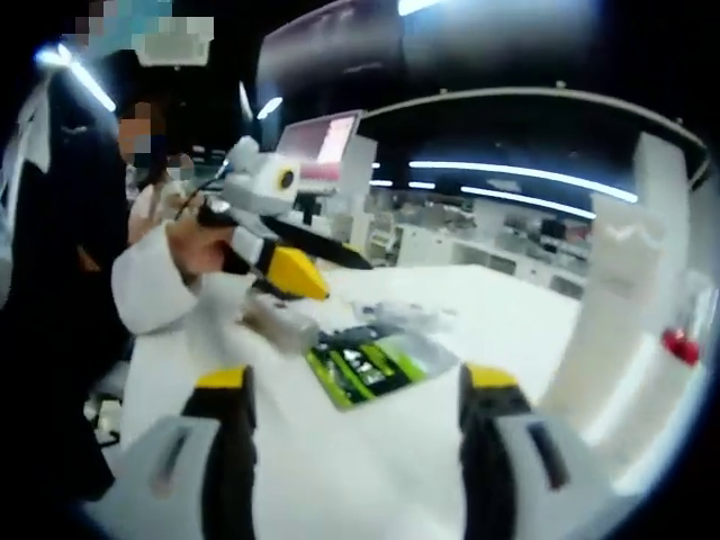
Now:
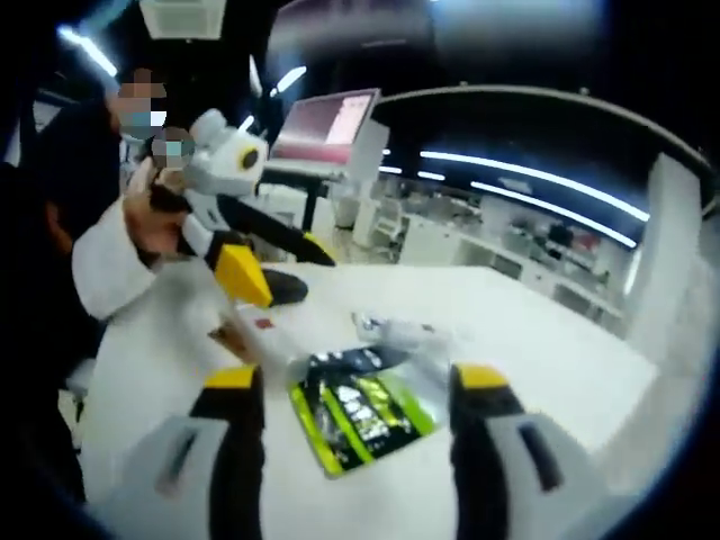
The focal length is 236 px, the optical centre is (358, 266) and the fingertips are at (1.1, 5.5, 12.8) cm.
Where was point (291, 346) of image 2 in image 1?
[304, 327]
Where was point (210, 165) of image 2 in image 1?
[252, 186]
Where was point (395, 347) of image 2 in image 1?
[389, 323]
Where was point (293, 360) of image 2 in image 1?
[306, 335]
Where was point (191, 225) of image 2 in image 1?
[240, 236]
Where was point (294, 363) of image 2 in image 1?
[307, 337]
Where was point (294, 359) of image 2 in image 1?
[307, 334]
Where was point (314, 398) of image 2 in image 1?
[325, 358]
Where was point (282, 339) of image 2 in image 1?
[297, 322]
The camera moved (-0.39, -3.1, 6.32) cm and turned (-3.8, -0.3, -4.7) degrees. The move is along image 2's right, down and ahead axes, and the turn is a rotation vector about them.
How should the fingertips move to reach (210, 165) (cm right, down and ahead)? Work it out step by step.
Same point in image 1: (252, 186)
Lens distortion: too large to triangulate
Estimated depth ~ 16.8 cm
Right of the camera ~ -13.3 cm
Down from the camera ~ -9.1 cm
Offset = (right, down, depth) - fingertips = (-13.3, -9.1, 16.8) - (1.1, 5.5, 12.8) = (-14.4, -14.6, 4.0) cm
Between the fingers? no
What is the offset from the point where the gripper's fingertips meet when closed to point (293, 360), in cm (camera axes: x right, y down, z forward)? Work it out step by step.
Same point in image 1: (306, 335)
Lens distortion: too large to triangulate
Estimated depth ~ 16.1 cm
Right of the camera ~ -4.9 cm
Down from the camera ~ 7.0 cm
Offset = (right, down, depth) - fingertips = (-4.9, 7.0, 16.1) - (1.1, 5.5, 12.8) = (-6.0, 1.5, 3.3) cm
Between the fingers? no
